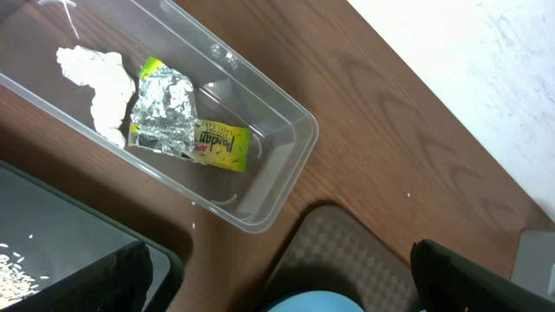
Q: For a person standing where the camera is and facing the same way, which hand, left or right, is farther from the silver wrapper?
A: Right
Q: If the gripper pulled the silver wrapper sideways toward itself, which way would the silver wrapper slide, right or left, from the camera's view?
A: Right
